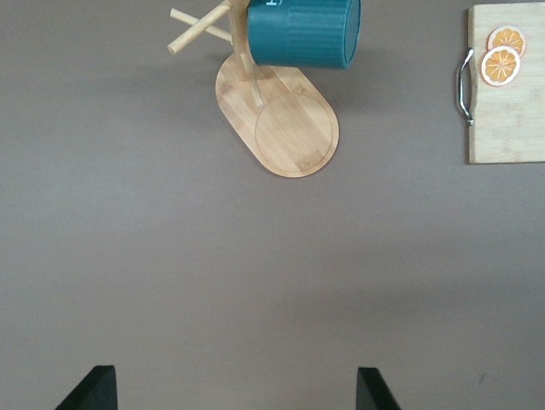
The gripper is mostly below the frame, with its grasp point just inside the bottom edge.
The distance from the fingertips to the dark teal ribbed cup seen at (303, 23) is 13.9 in.
